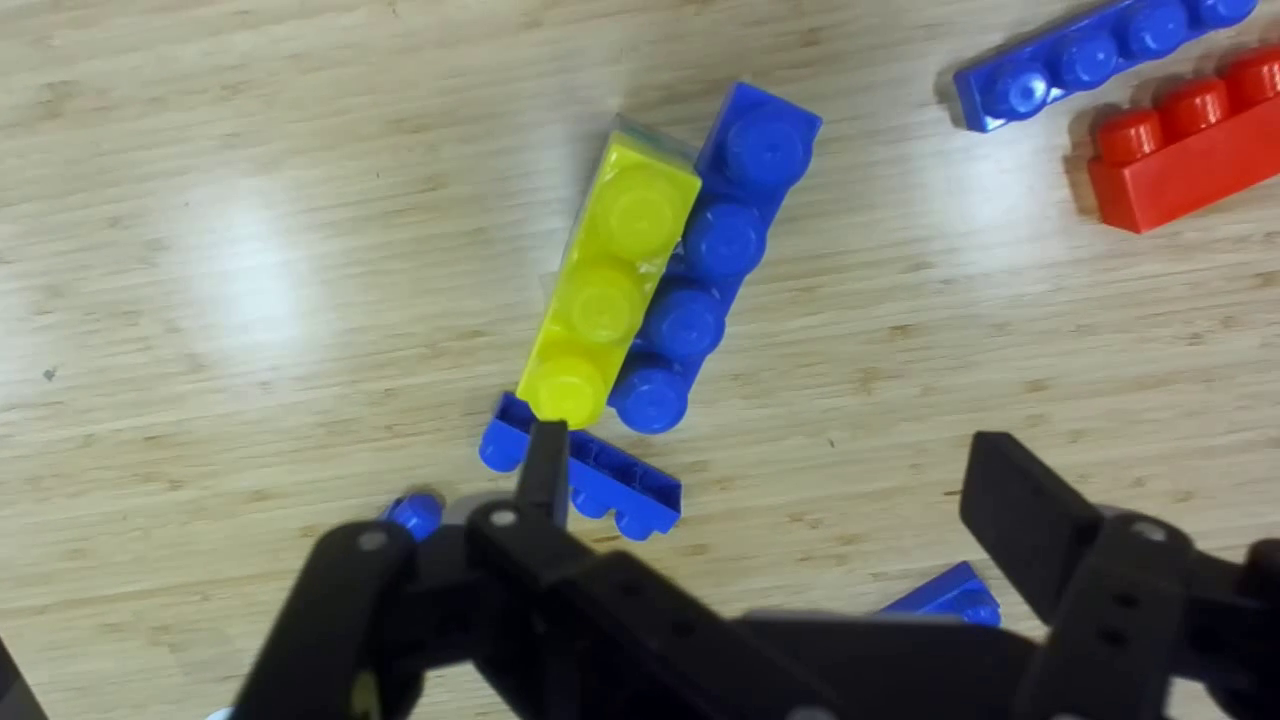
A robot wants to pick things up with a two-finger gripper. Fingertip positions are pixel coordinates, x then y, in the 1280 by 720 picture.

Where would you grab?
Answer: [[598, 535], [649, 431]]

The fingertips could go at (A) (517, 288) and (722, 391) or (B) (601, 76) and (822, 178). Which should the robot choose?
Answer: A

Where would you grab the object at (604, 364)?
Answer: [[551, 206], [764, 296]]

